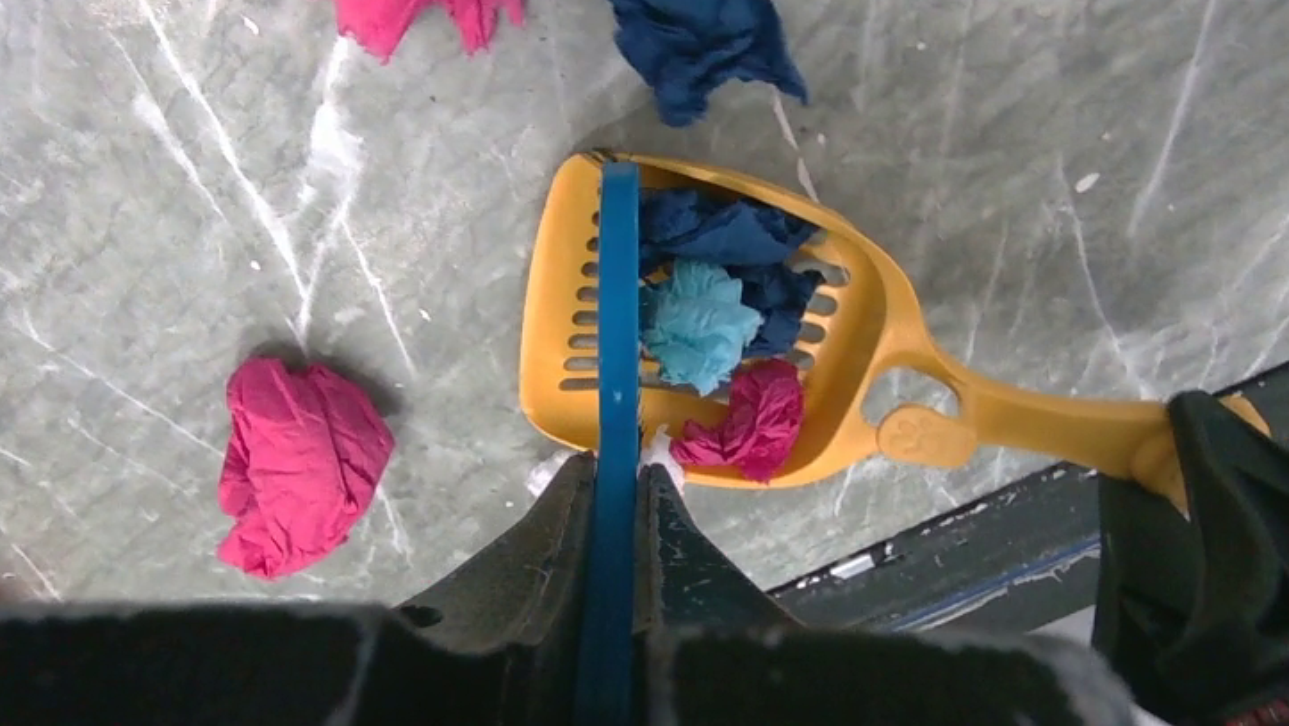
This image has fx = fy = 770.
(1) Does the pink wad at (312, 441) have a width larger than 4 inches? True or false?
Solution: False.
